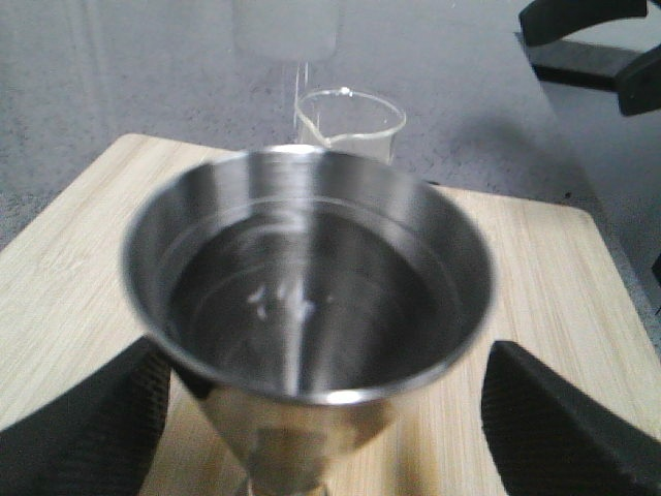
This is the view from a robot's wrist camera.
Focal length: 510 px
Operator: Would the jigger at (x=306, y=281) remain out ahead of the end effector after it moves 30 mm forward?
Robot: No
Operator: Teleop question: on the wrist feed, do I drive up or down to aim at the jigger at (x=306, y=281)?
Robot: Up
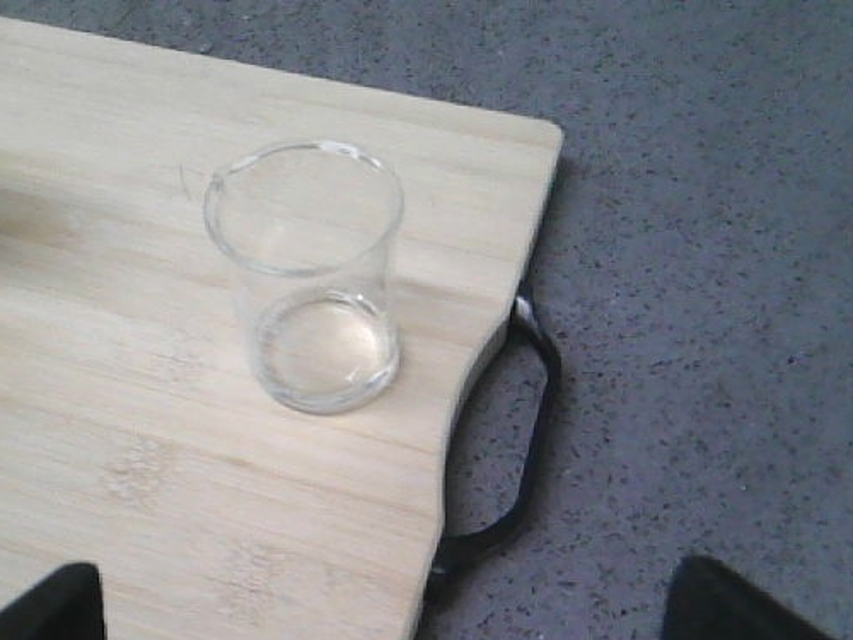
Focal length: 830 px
Operator: Would the black strap handle at (x=461, y=553) remain out ahead of the end effector after it moves 200 mm forward?
Robot: No
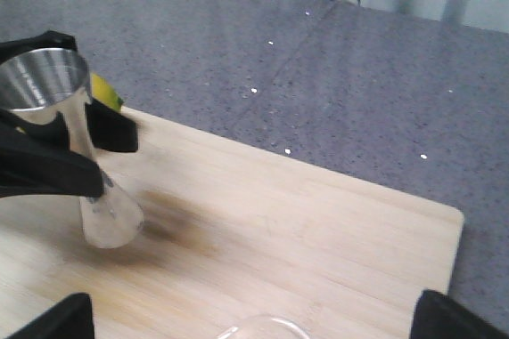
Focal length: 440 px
Operator: Would the jigger at (x=39, y=84) remain out ahead of the end effector after it moves 70 mm forward?
Robot: Yes
